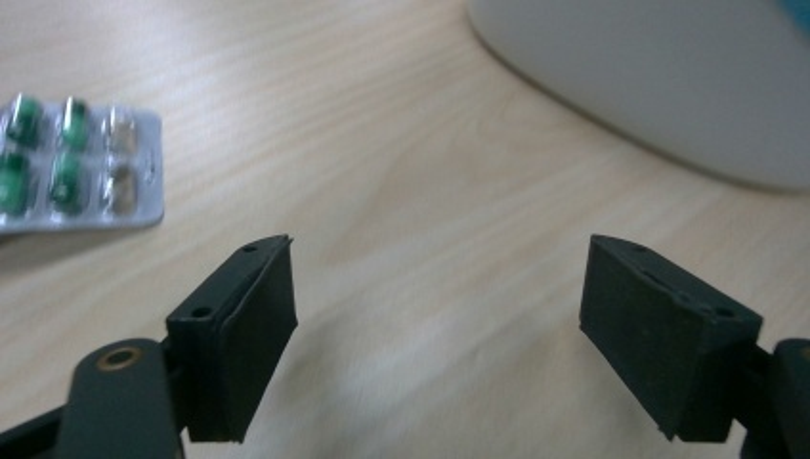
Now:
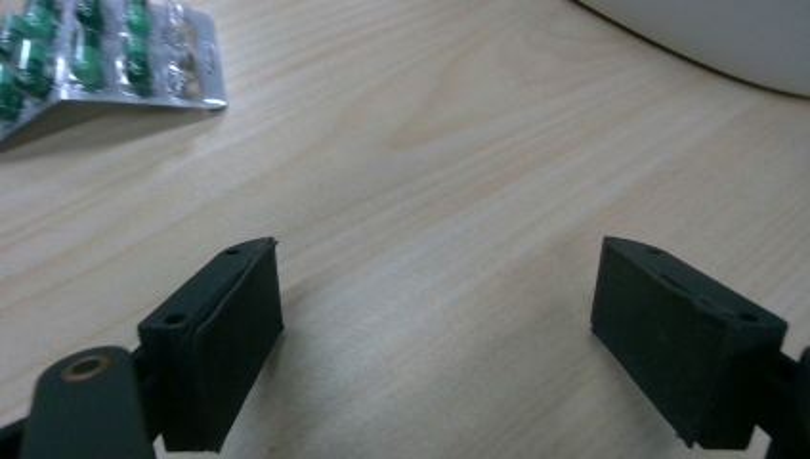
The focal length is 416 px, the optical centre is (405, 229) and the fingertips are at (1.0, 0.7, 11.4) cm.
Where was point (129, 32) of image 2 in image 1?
[64, 145]
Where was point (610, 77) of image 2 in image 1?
[566, 169]
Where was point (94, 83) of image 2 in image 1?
[18, 208]
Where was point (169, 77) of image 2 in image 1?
[101, 191]
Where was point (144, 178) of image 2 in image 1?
[77, 300]
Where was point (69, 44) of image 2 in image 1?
out of view
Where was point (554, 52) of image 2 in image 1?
[509, 142]
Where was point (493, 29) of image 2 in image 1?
[446, 118]
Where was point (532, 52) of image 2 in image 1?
[484, 144]
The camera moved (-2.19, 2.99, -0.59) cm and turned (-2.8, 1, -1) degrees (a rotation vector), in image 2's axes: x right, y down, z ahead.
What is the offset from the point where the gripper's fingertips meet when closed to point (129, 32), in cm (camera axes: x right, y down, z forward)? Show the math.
Same point in image 1: (64, 145)
Lens distortion: small
Corrected for the turn = (64, 145) rotated by (2.8, -1, 1) degrees = (49, 116)
Disparity in y = 116 - 32 = 84 px
Pixels from centre = 116 - 229 = -113 px
Depth = (focal length * move down - pixels from centre * move ahead) / disparity = (416 * 2.99 - (-113) * (-0.59)) / 84 = (1243.84 - 66.67) / 84 = 1177.17 / 84 = 14.0 cm
Right of the camera = (x - centre x) * depth / focal length = (129 - 405) * 14.0 / 416 = -9.3 cm
Down from the camera = (y - centre y) * depth / focal length = (32 - 229) * 14.0 / 416 = -6.6 cm
Offset = (right, down, depth) - fingertips = (-9.3, -6.6, 14.0) - (1.0, 0.7, 11.4) = (-10.3, -7.3, 2.6) cm
Between the fingers? no
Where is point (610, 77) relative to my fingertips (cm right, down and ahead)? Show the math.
Same point in image 1: (566, 169)
Lens distortion: small
Corrected for the turn = (566, 169) rotated by (2.8, -1, 1) degrees = (560, 151)
Disparity in y = 151 - 77 = 74 px
Pixels from centre = 151 - 229 = -78 px
Depth = (focal length * move down - pixels from centre * move ahead) / disparity = (416 * 2.99 - (-78) * (-0.59)) / 74 = (1243.84 - 46.02) / 74 = 1197.82 / 74 = 16.2 cm
Right of the camera = (x - centre x) * depth / focal length = (610 - 405) * 16.2 / 416 = 8.0 cm
Down from the camera = (y - centre y) * depth / focal length = (77 - 229) * 16.2 / 416 = -5.9 cm
Offset = (right, down, depth) - fingertips = (8.0, -5.9, 16.2) - (1.0, 0.7, 11.4) = (7.0, -6.6, 4.8) cm
Between the fingers? no
